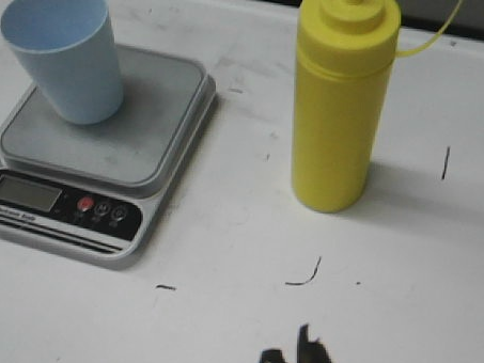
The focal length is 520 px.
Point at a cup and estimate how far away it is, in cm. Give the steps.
Pixel: (80, 63)
Endpoints: (23, 67), (116, 50)
Size in pixels = √((116 − 23)² + (67 − 50)²) = 95 px
Physical size ≈ 6.5 cm
Distance = focal length × physical size ÷ size in pixels = 520 × 6.5 ÷ 95 = 35.6 cm
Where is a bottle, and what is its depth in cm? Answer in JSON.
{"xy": [346, 45], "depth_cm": 30.1}
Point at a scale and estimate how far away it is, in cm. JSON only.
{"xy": [68, 189], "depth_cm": 42.2}
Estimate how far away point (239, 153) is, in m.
0.473
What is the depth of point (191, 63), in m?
0.476
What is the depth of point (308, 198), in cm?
43.3
